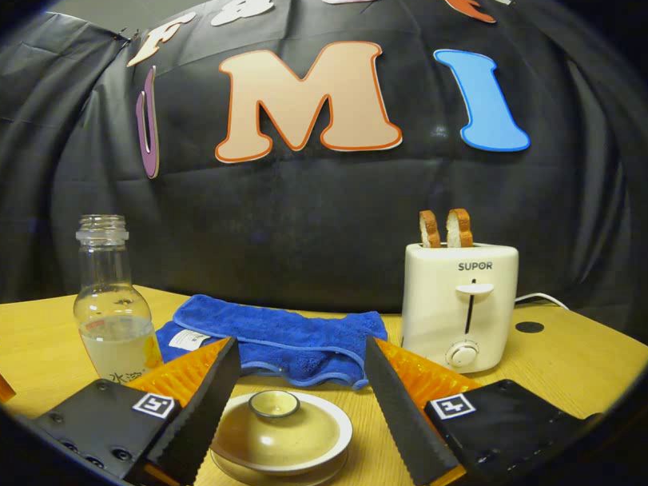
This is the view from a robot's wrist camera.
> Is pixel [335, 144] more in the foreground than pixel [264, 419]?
No.
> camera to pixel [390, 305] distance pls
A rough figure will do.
Maybe 19 in.
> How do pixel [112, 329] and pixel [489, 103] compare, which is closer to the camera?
Going with pixel [112, 329].
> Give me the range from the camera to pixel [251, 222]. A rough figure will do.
It's 20 in away.
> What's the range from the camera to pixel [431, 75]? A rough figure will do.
I'd say 16 in.
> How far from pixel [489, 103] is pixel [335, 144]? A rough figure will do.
They're about 14 in apart.
